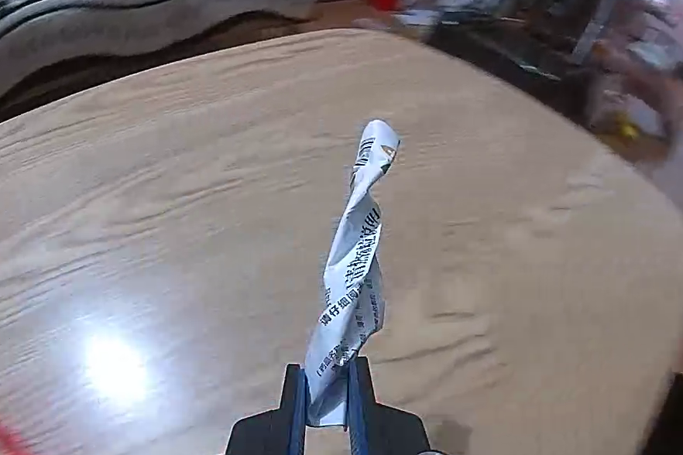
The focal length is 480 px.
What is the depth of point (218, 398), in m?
0.22
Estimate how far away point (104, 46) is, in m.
0.76
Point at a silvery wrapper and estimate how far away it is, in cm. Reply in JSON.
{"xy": [355, 309], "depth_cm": 12.9}
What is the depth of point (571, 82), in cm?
104.9
